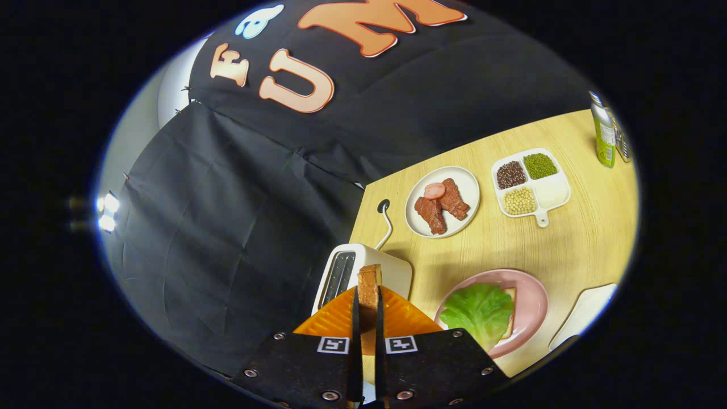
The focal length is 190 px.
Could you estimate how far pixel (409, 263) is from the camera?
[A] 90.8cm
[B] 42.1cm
[B]

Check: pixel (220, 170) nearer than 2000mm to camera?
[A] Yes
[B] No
[A]

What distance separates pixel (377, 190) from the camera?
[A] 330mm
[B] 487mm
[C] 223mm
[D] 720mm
[D]

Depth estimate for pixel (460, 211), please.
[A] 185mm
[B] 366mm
[B]

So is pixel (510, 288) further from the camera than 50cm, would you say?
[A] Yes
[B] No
[B]

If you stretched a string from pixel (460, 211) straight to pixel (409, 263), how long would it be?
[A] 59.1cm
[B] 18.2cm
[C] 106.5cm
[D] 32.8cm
[B]

